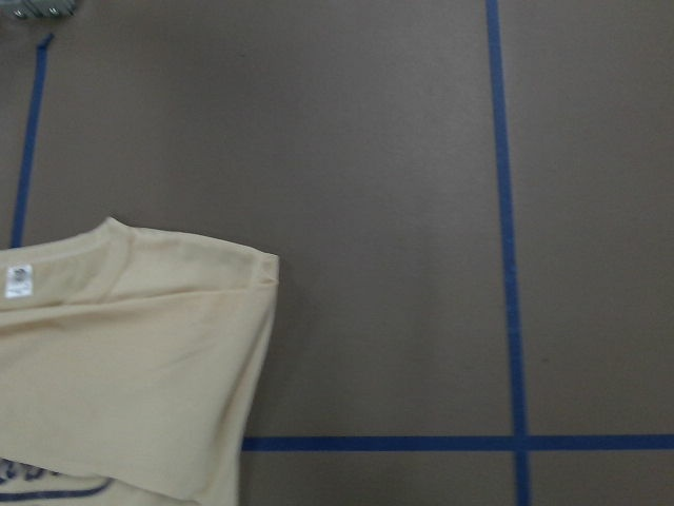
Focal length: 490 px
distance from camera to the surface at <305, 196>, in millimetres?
Close to 394mm.
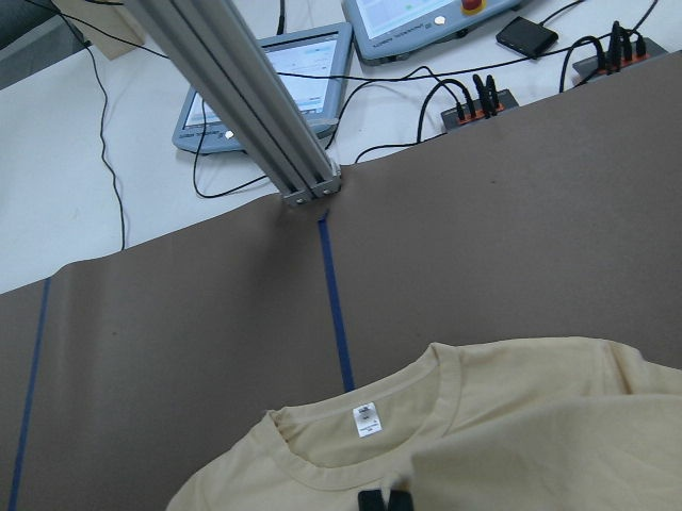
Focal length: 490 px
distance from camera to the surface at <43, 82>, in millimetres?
Close to 1137mm.
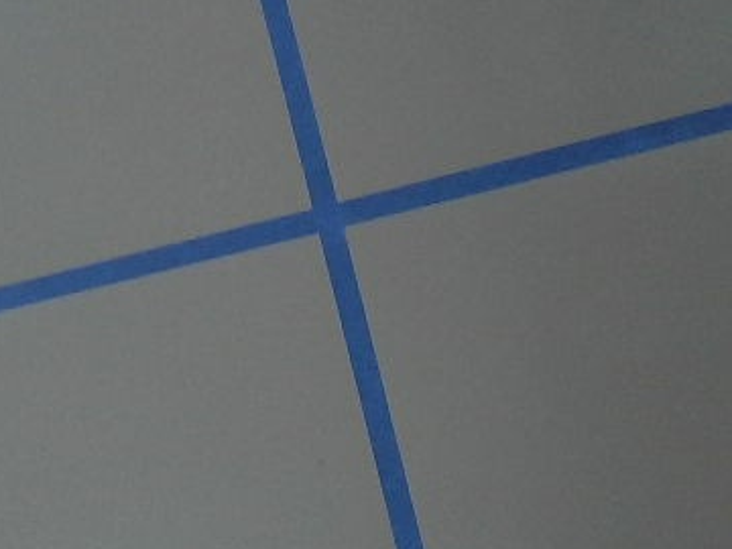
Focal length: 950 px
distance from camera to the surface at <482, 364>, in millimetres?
Close to 364mm.
